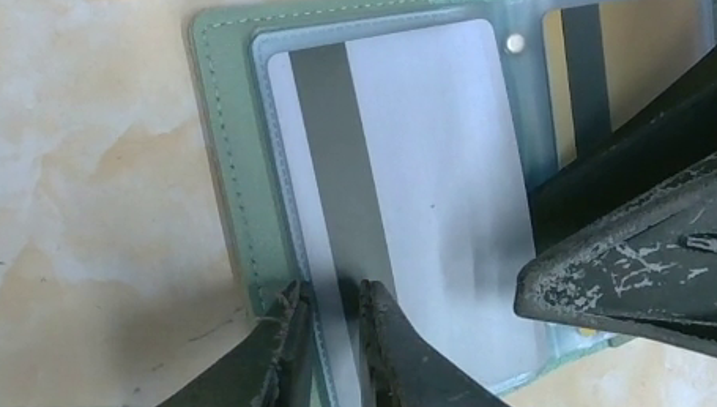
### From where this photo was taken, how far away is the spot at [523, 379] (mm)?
The depth is 180 mm.

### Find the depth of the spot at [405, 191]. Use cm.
Roughly 16.0 cm.

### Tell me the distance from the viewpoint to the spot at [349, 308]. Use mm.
155 mm from the camera.

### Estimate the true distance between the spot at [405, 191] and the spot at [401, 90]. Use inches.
Around 0.9 in, point to point.

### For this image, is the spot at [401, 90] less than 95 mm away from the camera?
nope

